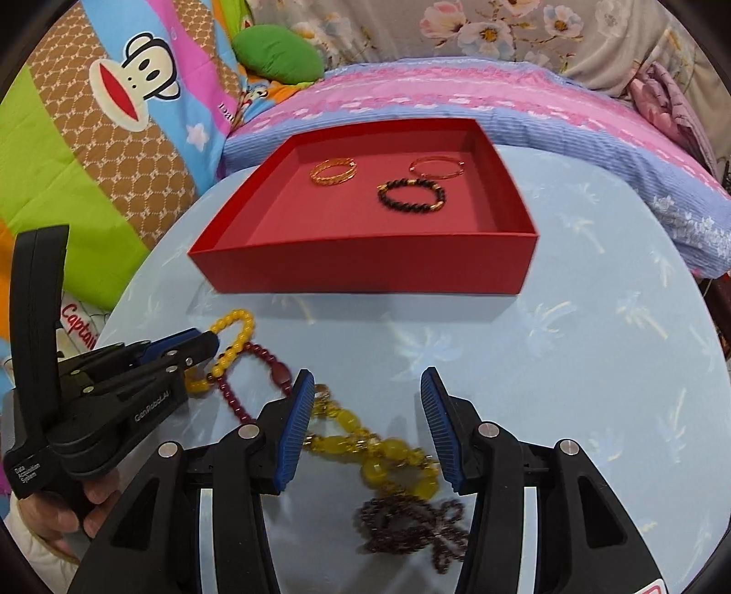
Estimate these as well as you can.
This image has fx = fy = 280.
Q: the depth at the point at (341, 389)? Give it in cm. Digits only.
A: 15.6
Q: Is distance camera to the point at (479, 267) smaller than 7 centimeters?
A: No
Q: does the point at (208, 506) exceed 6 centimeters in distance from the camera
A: Yes
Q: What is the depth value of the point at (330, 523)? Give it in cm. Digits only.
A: 11.1
